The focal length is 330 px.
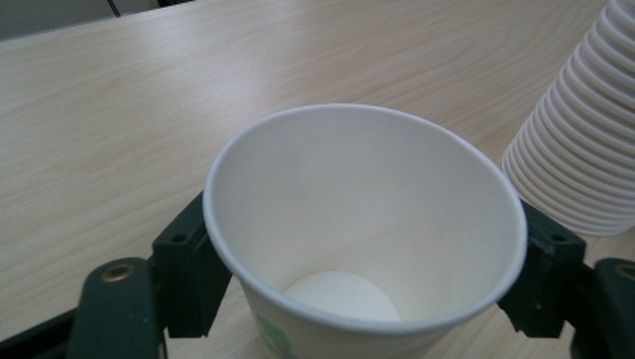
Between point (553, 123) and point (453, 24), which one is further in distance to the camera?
point (453, 24)

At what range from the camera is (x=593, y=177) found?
0.145m

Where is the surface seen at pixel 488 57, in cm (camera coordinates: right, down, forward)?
(15.5, -10.9, 28.8)

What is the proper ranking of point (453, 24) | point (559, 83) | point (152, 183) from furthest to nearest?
point (453, 24) > point (152, 183) > point (559, 83)

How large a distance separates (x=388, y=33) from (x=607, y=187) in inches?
8.88

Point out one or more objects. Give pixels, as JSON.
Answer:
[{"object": "single white paper cup", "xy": [360, 225]}]

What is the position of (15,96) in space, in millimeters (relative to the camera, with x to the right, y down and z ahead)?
(-204, -56, 218)

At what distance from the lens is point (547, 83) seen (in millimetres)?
265

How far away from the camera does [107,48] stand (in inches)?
10.46

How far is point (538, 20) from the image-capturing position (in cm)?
34.7

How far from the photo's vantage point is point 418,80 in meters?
0.257

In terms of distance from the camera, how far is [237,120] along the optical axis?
21.4cm

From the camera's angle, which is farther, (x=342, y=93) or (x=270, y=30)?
(x=270, y=30)

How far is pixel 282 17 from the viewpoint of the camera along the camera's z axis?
0.321 meters

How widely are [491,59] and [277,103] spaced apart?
200 mm

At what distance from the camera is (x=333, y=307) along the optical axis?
4.83 inches

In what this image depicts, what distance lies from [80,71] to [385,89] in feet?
0.759

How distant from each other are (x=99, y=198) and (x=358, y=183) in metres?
0.142
